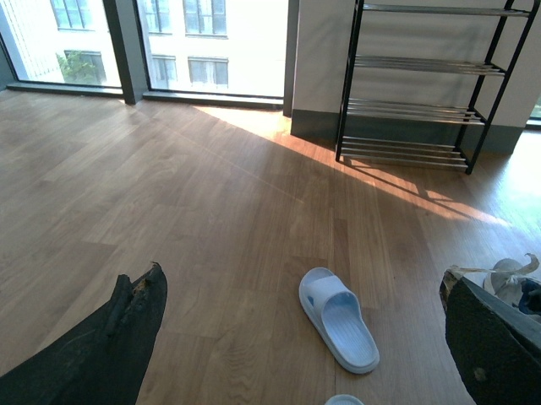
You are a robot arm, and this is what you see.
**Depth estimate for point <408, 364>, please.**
Approx. 618 mm.

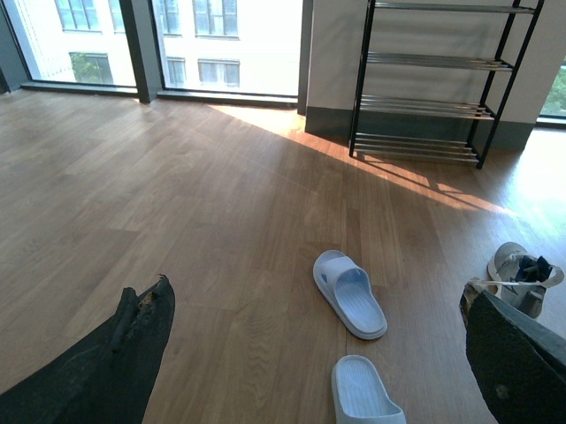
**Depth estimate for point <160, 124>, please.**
Approx. 1625 mm.

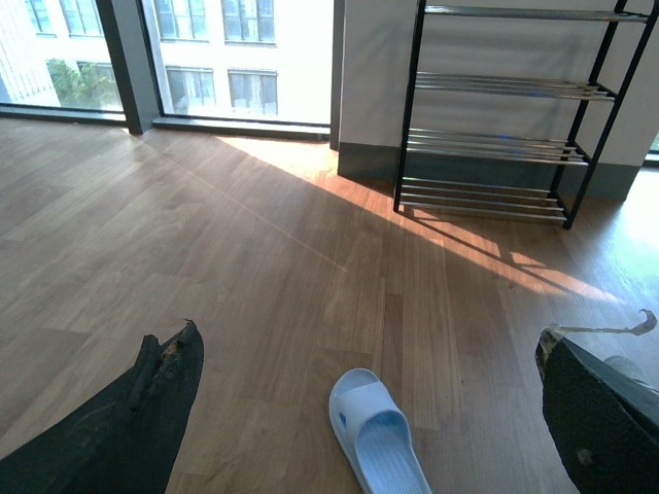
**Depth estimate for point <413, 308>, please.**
Approx. 839 mm.

